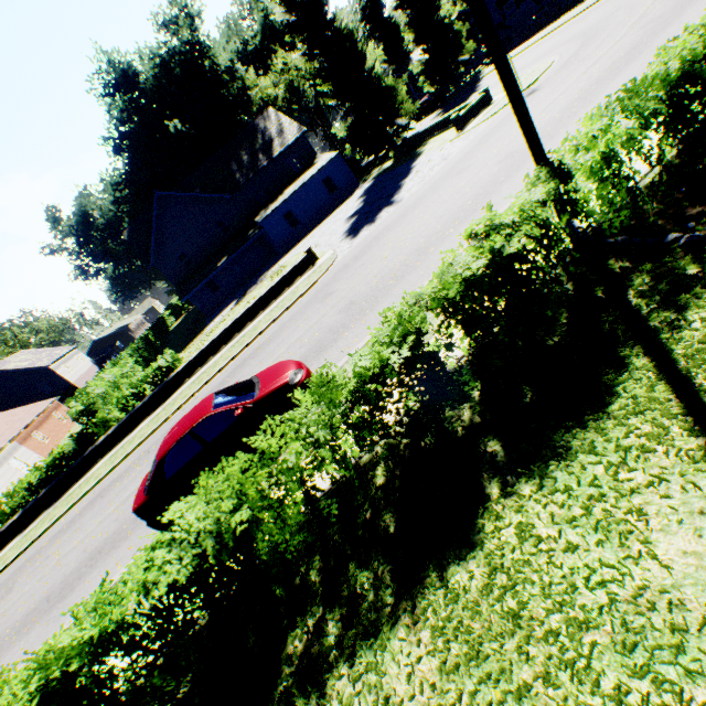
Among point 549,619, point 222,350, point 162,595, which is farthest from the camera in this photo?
point 222,350

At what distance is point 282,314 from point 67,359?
5142 cm

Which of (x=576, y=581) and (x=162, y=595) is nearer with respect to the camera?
(x=576, y=581)

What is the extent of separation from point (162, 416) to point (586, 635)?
17856mm

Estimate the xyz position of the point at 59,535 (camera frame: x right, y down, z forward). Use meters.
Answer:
(-11.69, 7.26, 14.03)

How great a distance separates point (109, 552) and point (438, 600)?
10.3 metres

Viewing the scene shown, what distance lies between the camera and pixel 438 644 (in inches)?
135

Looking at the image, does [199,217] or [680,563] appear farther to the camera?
[199,217]

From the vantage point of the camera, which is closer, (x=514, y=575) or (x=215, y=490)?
(x=514, y=575)

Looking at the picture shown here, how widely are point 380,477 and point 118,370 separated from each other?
86.4 feet

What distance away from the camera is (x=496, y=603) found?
11.1ft

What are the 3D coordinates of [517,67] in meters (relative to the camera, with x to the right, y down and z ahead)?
(11.80, -20.40, 25.25)

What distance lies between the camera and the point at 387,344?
4.67m

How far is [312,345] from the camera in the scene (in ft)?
37.4

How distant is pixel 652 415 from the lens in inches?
146

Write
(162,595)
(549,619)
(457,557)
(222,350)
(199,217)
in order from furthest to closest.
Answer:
(199,217), (222,350), (162,595), (457,557), (549,619)

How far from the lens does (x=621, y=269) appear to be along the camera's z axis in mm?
5355

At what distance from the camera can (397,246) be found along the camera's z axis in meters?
13.2

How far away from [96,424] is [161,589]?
20271 mm

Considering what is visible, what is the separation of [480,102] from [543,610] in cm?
2587

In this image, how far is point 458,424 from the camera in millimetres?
5223

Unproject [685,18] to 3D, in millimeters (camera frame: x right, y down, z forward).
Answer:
(10784, -10855, 11445)

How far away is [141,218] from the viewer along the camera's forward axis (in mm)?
37344
